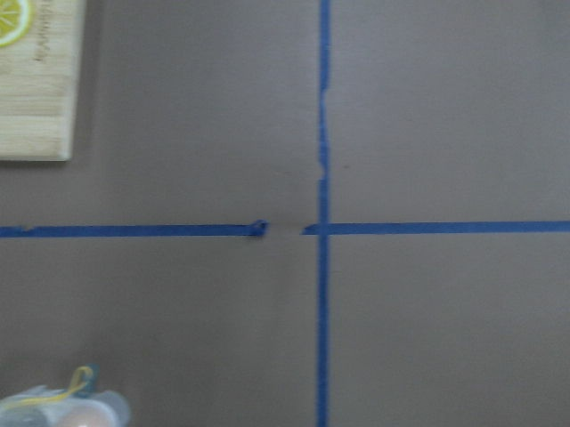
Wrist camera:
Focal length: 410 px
<question>Point x=337, y=138 is how far from the camera?
(A) 42 millimeters (B) 381 millimeters (C) 183 millimeters (D) 88 millimeters</question>
<answer>B</answer>
<question>Point x=166, y=19 is how far from the camera?
(A) 83 millimeters (B) 389 millimeters (C) 39 millimeters (D) 180 millimeters</question>
<answer>B</answer>
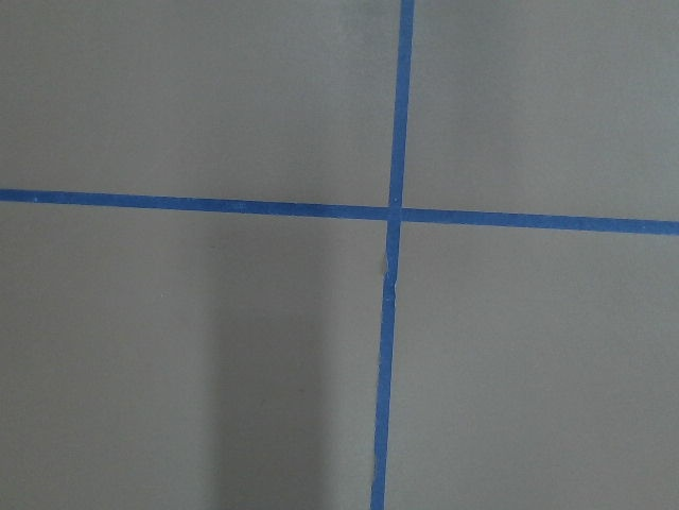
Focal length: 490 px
<question>Point x=188, y=150 is how far from the camera?
(A) 388 millimeters (B) 181 millimeters</question>
<answer>A</answer>
<question>Point x=67, y=142 is how far from the camera?
(A) 619 millimeters (B) 394 millimeters</question>
<answer>B</answer>
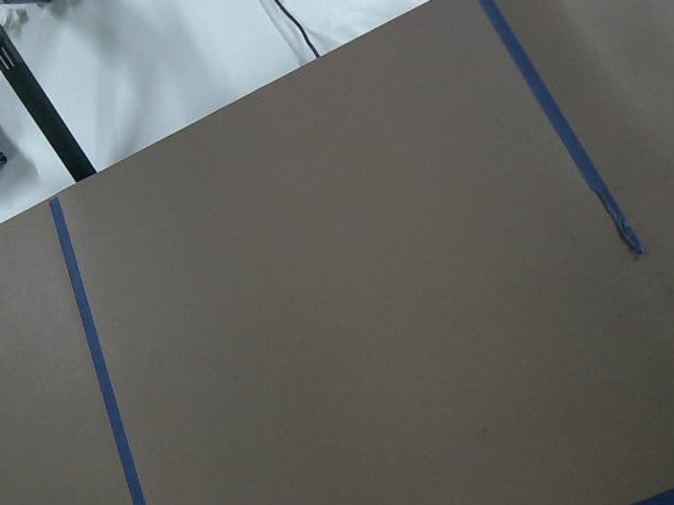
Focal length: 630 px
<question>Point x=602, y=132 is how far from the camera?
(A) 457 millimeters (B) 3444 millimeters (C) 896 millimeters (D) 1757 millimeters</question>
<answer>A</answer>
<question>Point x=502, y=68 is how far from the camera?
(A) 486 millimeters (B) 904 millimeters (C) 262 millimeters</question>
<answer>A</answer>
